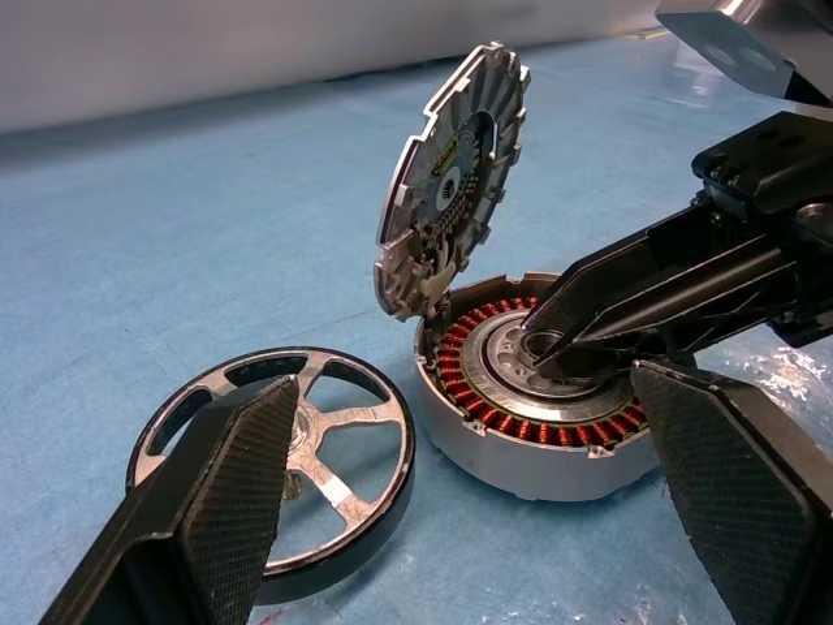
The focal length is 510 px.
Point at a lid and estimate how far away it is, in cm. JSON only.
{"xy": [452, 169], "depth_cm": 13.8}
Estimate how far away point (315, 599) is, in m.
0.136
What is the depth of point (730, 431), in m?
0.072
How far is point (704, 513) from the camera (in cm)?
8.0
